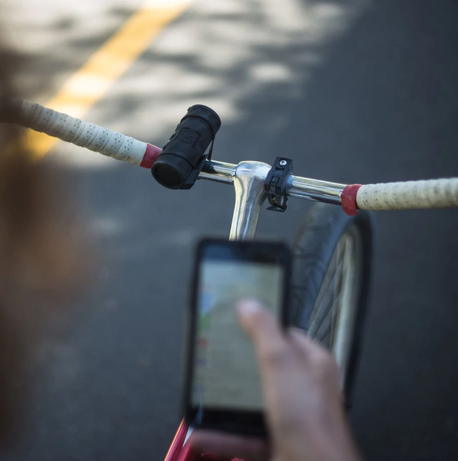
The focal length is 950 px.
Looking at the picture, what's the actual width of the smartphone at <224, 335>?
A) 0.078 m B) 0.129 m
A
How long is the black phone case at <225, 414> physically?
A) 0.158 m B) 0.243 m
A
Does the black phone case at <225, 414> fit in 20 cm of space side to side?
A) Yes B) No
A
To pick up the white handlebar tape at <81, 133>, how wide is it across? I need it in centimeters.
2.6 cm
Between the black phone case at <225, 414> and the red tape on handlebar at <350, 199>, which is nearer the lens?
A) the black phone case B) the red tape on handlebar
A
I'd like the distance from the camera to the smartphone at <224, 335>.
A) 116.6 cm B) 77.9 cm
B
